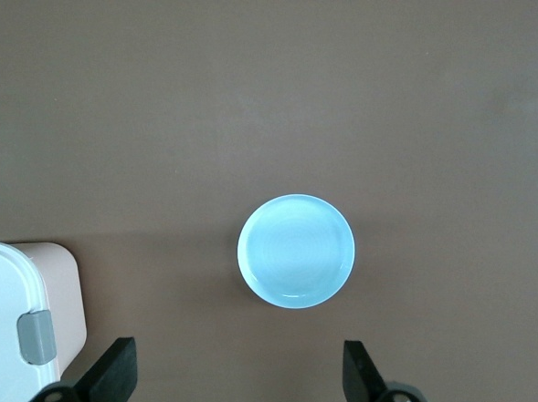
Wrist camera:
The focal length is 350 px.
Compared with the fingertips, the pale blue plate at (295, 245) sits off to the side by 0.062 meters right.
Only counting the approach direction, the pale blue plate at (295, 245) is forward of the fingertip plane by 0.407 meters.
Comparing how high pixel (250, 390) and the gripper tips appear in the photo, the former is lower.
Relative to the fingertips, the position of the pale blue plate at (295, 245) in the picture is higher.
